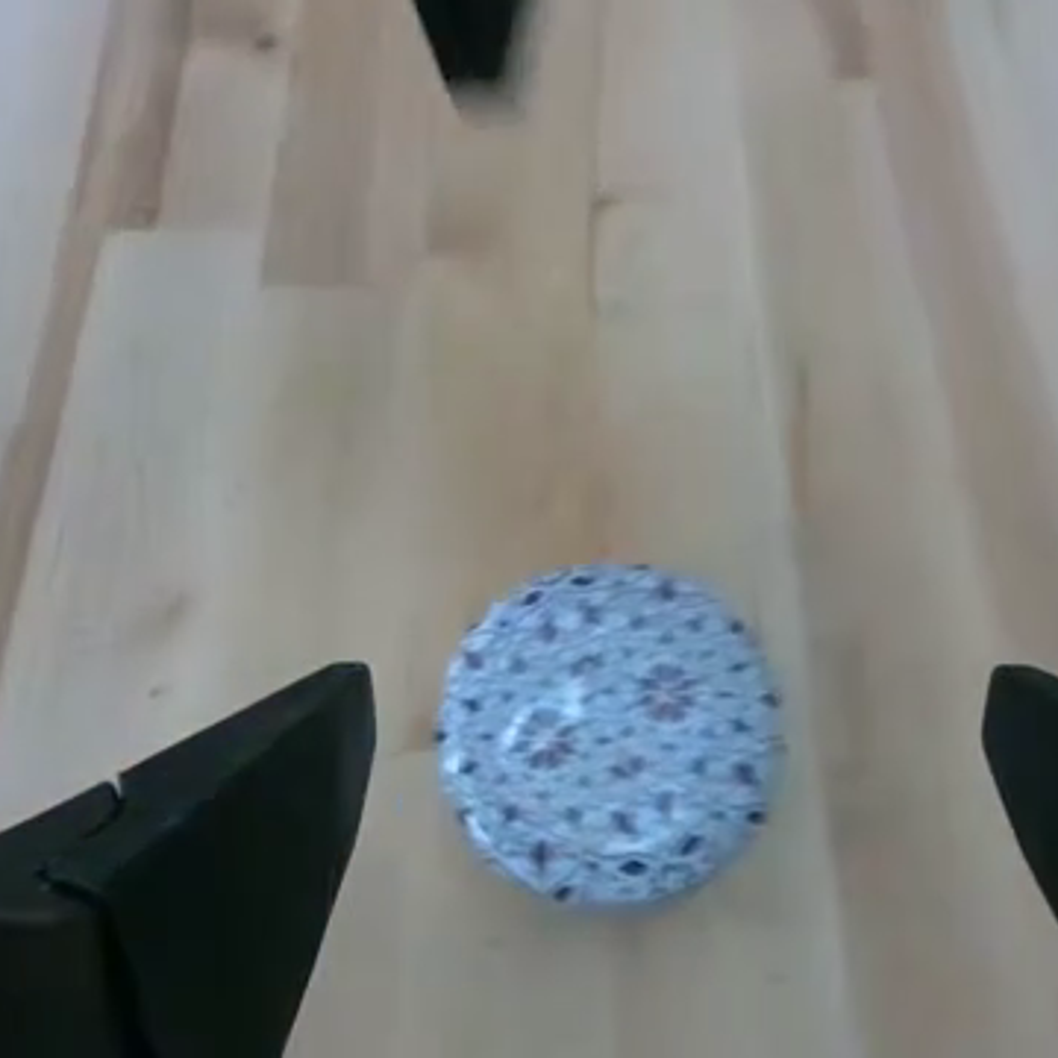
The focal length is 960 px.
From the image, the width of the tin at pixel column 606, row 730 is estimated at 5.9 cm.
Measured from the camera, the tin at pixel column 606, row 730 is 16.4 cm away.
